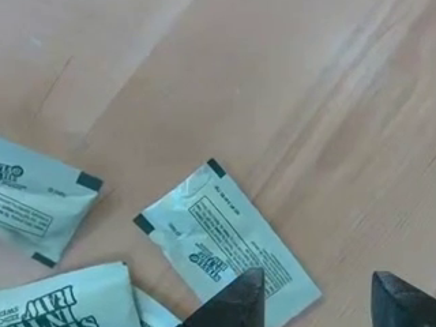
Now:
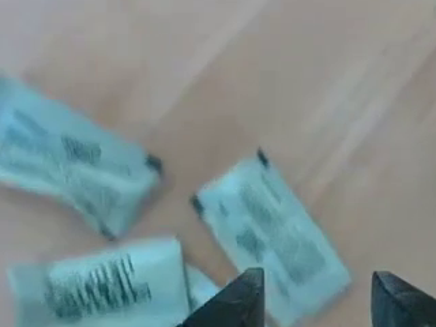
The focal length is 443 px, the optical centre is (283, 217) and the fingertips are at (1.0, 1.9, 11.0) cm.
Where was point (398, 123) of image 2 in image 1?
[372, 114]
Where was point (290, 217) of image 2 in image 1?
[250, 232]
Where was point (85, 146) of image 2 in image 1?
[3, 167]
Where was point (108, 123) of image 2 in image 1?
[27, 140]
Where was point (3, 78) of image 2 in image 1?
out of view
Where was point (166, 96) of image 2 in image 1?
[97, 101]
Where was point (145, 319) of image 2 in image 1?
out of view
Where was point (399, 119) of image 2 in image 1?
[373, 109]
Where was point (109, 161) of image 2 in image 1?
[35, 182]
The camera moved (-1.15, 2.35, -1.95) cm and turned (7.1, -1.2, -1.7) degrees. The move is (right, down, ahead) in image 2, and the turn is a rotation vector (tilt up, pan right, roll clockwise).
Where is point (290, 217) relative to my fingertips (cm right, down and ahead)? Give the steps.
Same point in image 1: (250, 232)
Lens distortion: small
Without the rotation = (250, 232) rotated by (-7.1, 1.2, 1.7) degrees = (258, 287)
Parallax in y = 287 - 217 = 70 px
Pixels from centre = 287 - 217 = 70 px
Depth = (focal length * move down - pixels from centre * move ahead) / parallax = (443 * 2.35 - 70 * (-1.95)) / 70 = (1041.05 - (-136.5)) / 70 = 1177.55 / 70 = 16.8 cm
Right of the camera = (x - centre x) * depth / focal length = (290 - 283) * 16.8 / 443 = 0.3 cm
Down from the camera = (y - centre y) * depth / focal length = (217 - 217) * 16.8 / 443 = 0.0 cm
From the fingertips = (right, down, depth) - fingertips = (0.3, 0.0, 16.8) - (1.0, 1.9, 11.0) = (-0.7, -1.9, 5.8) cm
Between the fingers? no
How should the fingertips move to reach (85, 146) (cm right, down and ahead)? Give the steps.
Same point in image 1: (3, 167)
Lens distortion: small
Without the rotation = (3, 167) rotated by (-7.1, 1.2, 1.7) degrees = (19, 214)
Parallax in y = 214 - 146 = 68 px
Pixels from centre = 214 - 217 = -3 px
Depth = (focal length * move down - pixels from centre * move ahead) / parallax = (443 * 2.35 - (-3) * (-1.95)) / 68 = (1041.05 - 5.85) / 68 = 1035.2 / 68 = 15.2 cm
Right of the camera = (x - centre x) * depth / focal length = (85 - 283) * 15.2 / 443 = -6.8 cm
Down from the camera = (y - centre y) * depth / focal length = (146 - 217) * 15.2 / 443 = -2.4 cm
From the fingertips = (right, down, depth) - fingertips = (-6.8, -2.4, 15.2) - (1.0, 1.9, 11.0) = (-7.8, -4.3, 4.2) cm
Between the fingers? no
